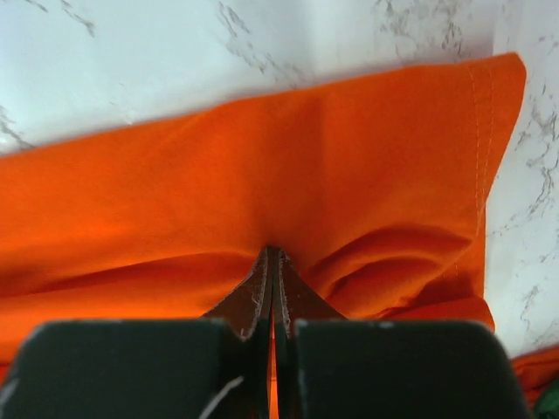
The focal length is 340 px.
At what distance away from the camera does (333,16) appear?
0.121 metres

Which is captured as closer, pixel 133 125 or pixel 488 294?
pixel 133 125

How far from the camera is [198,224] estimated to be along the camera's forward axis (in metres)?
0.138

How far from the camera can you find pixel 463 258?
0.156 m

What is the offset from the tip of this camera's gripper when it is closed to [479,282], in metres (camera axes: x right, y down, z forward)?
(0.098, 0.014, 0.013)

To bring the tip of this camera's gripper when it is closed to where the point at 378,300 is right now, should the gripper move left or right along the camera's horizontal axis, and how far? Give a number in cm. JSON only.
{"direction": "right", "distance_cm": 4.5}

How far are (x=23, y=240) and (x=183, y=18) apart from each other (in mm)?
109

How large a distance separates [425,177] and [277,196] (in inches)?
2.29

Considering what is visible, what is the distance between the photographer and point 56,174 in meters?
0.131

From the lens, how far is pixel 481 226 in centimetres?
15.2

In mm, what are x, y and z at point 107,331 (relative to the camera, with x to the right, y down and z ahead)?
(-17, 12, 34)

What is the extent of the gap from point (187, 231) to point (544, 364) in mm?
203

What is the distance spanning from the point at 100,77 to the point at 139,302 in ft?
0.300

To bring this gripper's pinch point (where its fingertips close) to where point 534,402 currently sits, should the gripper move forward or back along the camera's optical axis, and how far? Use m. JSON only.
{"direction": "forward", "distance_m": 0.032}

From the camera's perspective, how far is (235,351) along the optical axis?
4.3 cm

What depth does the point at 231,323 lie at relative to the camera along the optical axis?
0.244 ft

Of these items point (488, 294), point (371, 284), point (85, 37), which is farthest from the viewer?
point (488, 294)

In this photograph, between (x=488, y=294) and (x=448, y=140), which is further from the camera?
(x=488, y=294)

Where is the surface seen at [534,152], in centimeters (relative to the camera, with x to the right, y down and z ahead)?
(10.9, -2.5, 14.3)

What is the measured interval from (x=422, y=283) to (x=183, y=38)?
0.136 metres

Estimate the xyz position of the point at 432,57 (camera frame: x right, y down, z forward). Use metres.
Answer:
(0.058, -0.058, 0.127)

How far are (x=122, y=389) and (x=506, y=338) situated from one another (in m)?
0.214

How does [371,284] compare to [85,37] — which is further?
[371,284]

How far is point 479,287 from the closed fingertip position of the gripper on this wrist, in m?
0.101

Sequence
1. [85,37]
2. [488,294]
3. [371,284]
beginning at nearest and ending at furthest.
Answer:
1. [85,37]
2. [371,284]
3. [488,294]

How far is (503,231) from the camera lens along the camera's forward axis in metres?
0.158

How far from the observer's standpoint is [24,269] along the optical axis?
145 mm
